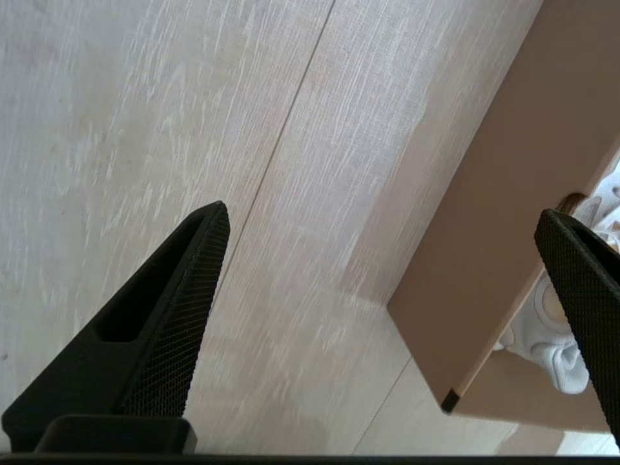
Guess how far the surface at 246,298 is from the lens. Report lengths in centimeters. A rough figure will do. 33 cm.
Need depth of the surface at 422,221 from the camera. Report lengths in centimeters. A rough figure will do. 33 cm.
Tell me how far into the scene the surface at 73,168 sits, measured from the camera. Report lengths in centimeters. A rough figure will do. 27 cm.
